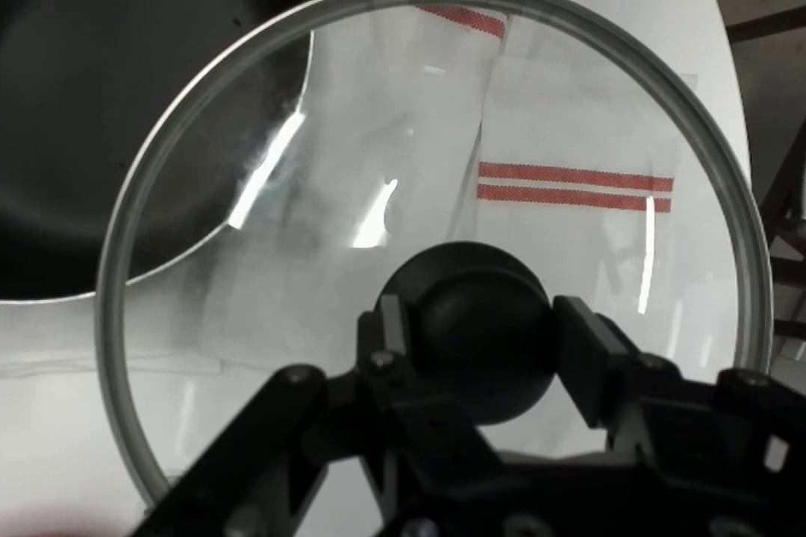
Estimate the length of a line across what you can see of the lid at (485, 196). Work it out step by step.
Physical size ≈ 24.5 cm
Edge pixels: (99, 280), (727, 145)
Size in pixels = sqrt((727 - 99)^2 + (280 - 145)^2) = 642 px
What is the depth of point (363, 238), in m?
0.36
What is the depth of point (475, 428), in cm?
9.6
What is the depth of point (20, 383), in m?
0.34
